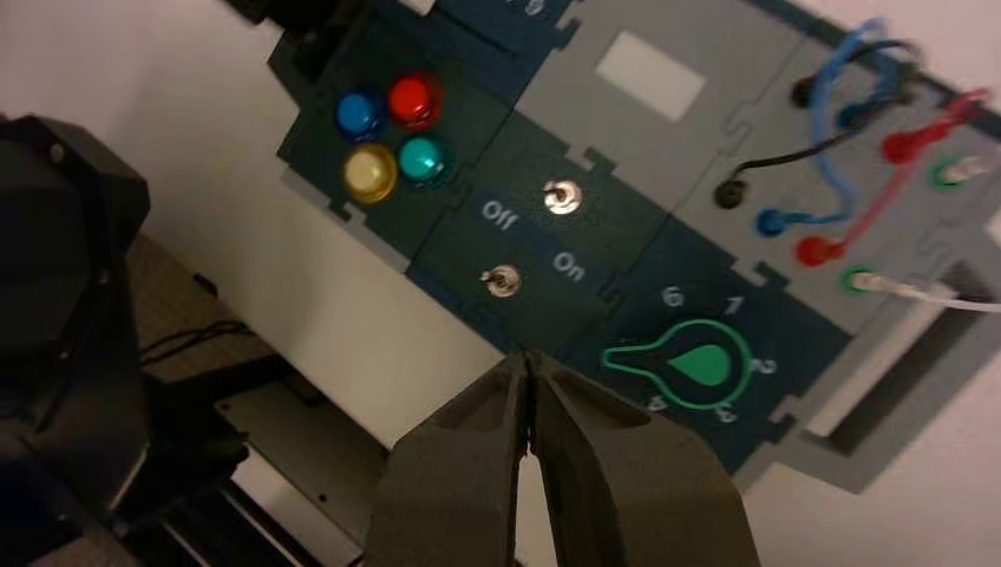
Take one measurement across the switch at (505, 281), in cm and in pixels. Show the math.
Real size ≈ 2.1 cm
Edge pixels: (483, 281), (521, 281)
Size in the image = 521 - 483 = 38 px
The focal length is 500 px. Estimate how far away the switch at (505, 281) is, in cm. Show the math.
Distance = focal length × real size / size in the image = 500 × 2.1 / 38 = 27.6 cm
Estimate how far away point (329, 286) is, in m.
0.392
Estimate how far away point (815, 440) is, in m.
0.244
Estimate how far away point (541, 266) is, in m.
0.266
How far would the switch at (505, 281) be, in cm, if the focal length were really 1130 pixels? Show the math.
Distance = focal length × real size / size in the image = 1130 × 2.1 / 38 = 62.4 cm
